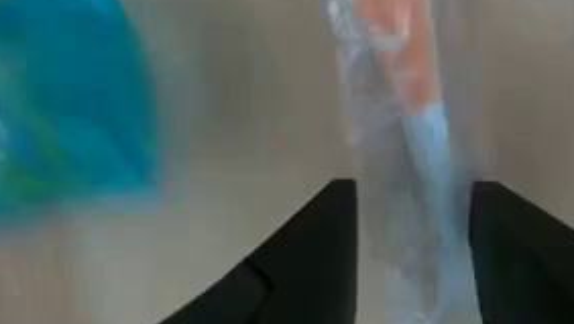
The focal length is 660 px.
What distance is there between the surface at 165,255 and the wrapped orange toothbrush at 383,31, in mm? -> 57 mm
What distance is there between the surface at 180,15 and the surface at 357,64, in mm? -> 31 mm
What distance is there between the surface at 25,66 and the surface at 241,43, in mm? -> 33 mm
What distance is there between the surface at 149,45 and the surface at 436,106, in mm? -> 50 mm
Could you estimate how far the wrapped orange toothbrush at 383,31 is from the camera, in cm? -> 10.7 cm
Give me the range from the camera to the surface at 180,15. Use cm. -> 11.1 cm
